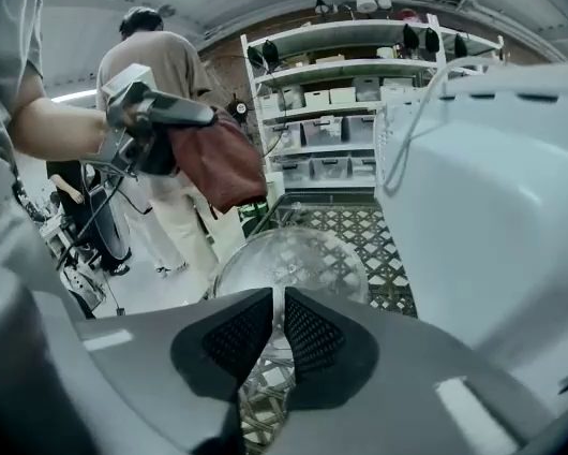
Work out how far the cloth at column 218, row 163 is from the point at column 349, row 224. (Unit: centimeters) Reply in plain English. About 33 cm.
What is the depth value of the cloth at column 218, row 163? (Unit: centimeters) Reply in plain English. That's 16 cm.
the depth at the point at column 143, row 171? (Unit: centimeters) Reply in plain English. 18 cm from the camera.
Depth reading at the point at column 349, row 224? (Unit: centimeters) Reply in plain English. That's 39 cm.
